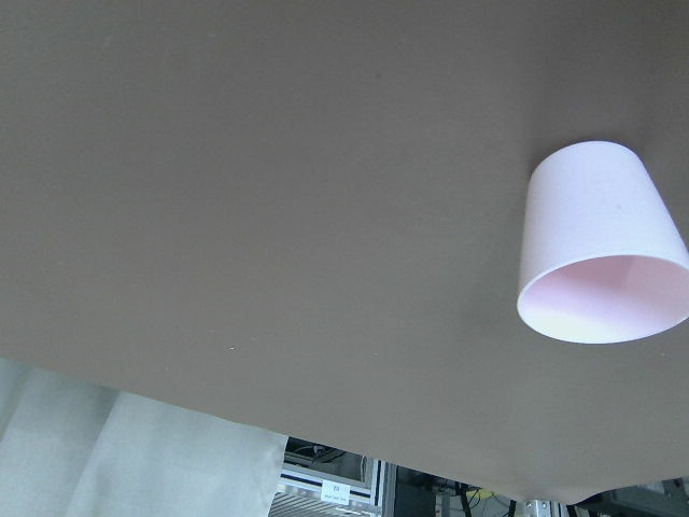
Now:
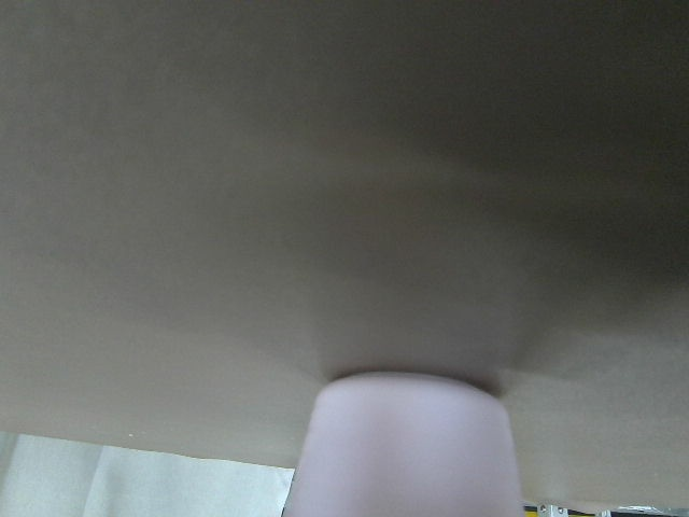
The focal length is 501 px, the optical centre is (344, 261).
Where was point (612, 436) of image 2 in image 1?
hidden
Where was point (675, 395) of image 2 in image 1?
out of view
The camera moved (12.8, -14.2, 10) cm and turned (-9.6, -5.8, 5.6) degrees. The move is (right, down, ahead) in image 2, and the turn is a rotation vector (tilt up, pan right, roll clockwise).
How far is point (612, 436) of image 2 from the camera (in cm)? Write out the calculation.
Match in image 1: hidden, so can't triangulate
Depth ≈ 19.1 cm
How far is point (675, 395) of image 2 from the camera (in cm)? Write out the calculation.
Match in image 1: out of view, so can't triangulate
Depth ≈ 12.5 cm
